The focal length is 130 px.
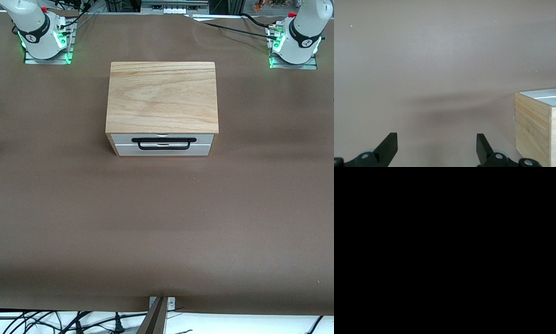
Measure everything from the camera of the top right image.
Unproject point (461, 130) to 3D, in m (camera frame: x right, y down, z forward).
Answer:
(0.067, 0.197, 0.582)

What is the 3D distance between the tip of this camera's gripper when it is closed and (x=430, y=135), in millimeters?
456

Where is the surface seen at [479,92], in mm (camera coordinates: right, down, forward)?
(139, 30, 554)

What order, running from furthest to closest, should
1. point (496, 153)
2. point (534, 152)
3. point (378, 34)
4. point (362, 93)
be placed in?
point (362, 93) → point (378, 34) → point (534, 152) → point (496, 153)

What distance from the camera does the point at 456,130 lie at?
58.3 cm

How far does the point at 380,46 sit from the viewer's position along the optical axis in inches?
20.81

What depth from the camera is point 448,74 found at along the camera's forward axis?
1.784 ft

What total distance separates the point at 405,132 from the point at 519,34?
0.62 meters

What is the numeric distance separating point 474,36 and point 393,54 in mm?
326

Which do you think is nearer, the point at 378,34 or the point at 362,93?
the point at 378,34

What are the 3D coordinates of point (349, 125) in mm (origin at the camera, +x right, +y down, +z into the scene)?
(-426, 175, 585)

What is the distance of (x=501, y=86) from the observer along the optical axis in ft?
1.80

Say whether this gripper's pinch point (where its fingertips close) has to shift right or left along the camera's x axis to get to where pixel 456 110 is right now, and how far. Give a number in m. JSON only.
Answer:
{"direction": "right", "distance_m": 0.055}

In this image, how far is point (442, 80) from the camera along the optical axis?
0.55 m

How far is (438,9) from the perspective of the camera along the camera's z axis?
504 mm

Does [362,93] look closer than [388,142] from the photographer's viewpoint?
No

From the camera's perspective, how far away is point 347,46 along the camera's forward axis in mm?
530

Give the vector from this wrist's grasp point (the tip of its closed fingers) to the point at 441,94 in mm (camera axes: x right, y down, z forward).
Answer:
(-6, -24, 393)

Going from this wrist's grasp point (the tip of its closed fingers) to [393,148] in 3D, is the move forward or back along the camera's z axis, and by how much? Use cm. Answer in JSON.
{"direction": "back", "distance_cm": 2.3}

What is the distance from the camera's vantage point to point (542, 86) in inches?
21.49

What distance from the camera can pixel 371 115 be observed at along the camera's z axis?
577 millimetres

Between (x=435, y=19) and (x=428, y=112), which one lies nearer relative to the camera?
(x=435, y=19)

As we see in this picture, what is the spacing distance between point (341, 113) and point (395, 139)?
59.0 centimetres

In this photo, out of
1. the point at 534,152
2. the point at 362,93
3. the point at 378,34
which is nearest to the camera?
the point at 534,152

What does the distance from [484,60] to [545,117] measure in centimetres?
27.7

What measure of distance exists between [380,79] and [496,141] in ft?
1.85

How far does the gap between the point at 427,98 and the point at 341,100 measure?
0.37 m
